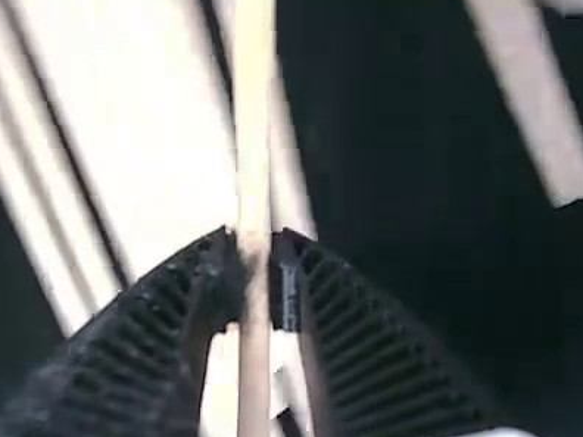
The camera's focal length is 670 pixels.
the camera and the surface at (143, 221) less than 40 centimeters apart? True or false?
true
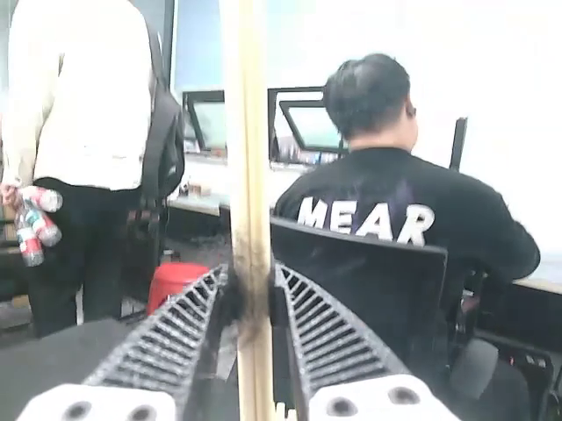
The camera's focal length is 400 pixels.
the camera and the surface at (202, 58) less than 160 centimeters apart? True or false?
false
